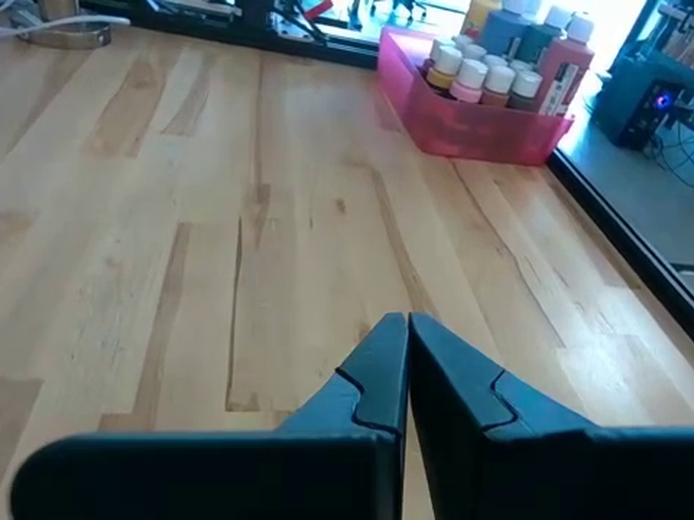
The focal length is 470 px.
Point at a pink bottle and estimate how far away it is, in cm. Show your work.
Location: (568, 57)
Opposite edges: (544, 55), (584, 75)
Size in the image = √((584 − 544)² + (75 − 55)²) = 45 px
Actual size ≈ 4.8 cm
Depth = focal length × actual size ÷ size in the image = 470 × 4.8 ÷ 45 = 50.1 cm
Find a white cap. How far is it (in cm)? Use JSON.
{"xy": [472, 72], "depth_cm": 48.5}
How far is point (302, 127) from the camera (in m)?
0.509
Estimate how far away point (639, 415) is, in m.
0.305
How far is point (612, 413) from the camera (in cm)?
30.1
